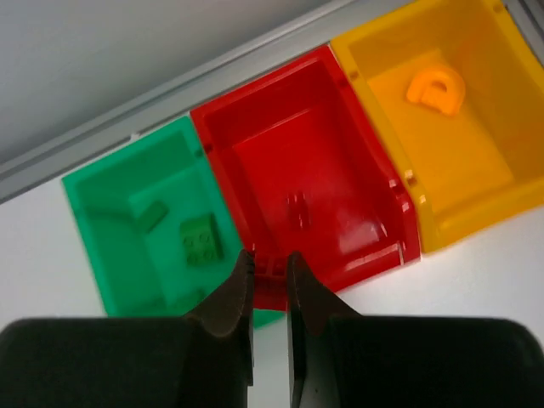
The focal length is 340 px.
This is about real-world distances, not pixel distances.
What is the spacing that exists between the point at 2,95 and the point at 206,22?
0.206 meters

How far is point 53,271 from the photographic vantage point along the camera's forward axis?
352 mm

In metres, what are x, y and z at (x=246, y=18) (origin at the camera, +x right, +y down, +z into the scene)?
(-0.032, -0.198, 0.349)

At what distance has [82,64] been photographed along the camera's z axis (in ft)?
1.041

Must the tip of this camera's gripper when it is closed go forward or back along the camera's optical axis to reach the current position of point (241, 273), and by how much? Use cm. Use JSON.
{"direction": "back", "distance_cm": 3.6}

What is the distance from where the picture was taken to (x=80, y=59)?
0.311 m

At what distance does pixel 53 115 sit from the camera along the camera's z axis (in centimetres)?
36.2

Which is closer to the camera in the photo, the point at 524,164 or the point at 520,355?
the point at 520,355

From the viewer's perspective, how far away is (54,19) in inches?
10.48

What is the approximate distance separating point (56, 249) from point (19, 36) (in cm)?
20.4

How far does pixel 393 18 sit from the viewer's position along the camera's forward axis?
249 mm

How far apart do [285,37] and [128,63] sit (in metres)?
0.168

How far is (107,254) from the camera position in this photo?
271 millimetres

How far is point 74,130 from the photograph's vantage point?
0.388 m

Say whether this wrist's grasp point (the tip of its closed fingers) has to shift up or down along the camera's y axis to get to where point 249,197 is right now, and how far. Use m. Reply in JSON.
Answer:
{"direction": "up", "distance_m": 0.031}

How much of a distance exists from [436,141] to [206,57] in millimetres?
261

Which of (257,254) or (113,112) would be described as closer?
(257,254)

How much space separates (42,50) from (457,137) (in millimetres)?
375

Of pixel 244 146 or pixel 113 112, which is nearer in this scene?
pixel 244 146

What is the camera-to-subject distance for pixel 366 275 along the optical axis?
0.888ft

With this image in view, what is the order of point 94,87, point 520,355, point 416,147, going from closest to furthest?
point 520,355, point 416,147, point 94,87

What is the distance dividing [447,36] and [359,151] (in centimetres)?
13.5

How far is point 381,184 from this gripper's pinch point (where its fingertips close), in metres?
0.137

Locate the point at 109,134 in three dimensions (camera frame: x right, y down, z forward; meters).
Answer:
(-0.190, -0.081, 0.378)

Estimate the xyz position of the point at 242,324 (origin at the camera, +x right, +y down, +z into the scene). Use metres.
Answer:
(-0.007, 0.026, 0.073)

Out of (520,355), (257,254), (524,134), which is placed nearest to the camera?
(520,355)

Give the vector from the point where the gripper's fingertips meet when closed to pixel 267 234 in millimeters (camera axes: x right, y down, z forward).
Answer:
(-6, 2, 151)
